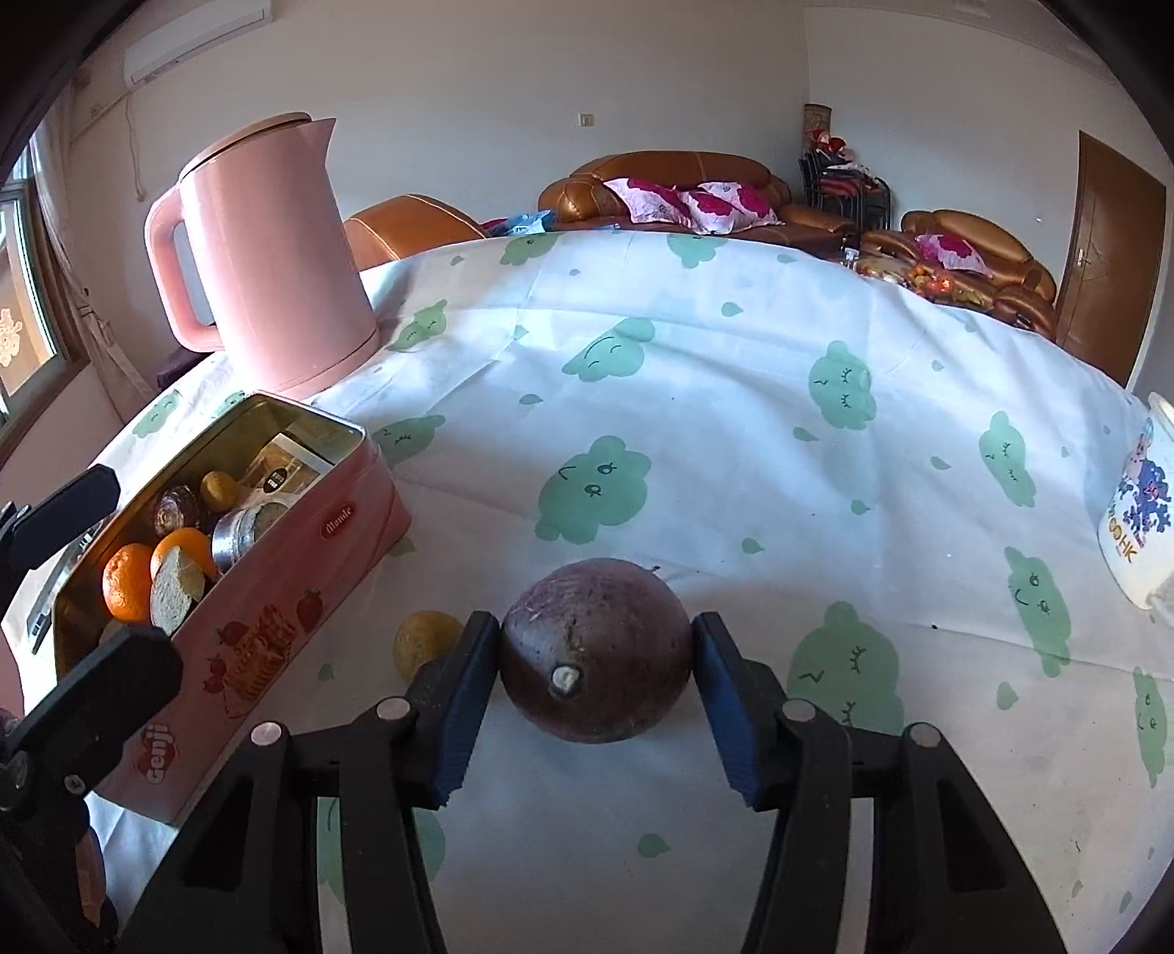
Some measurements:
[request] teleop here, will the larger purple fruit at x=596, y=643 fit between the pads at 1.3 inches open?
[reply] no
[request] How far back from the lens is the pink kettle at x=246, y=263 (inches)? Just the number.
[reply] 8.5
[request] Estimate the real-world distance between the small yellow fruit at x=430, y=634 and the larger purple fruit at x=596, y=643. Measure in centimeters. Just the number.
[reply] 5.7
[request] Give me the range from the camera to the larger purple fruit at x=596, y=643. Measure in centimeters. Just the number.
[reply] 9.6
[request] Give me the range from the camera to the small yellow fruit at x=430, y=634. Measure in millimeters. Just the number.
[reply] 124
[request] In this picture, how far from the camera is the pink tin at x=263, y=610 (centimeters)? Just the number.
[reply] 12.7
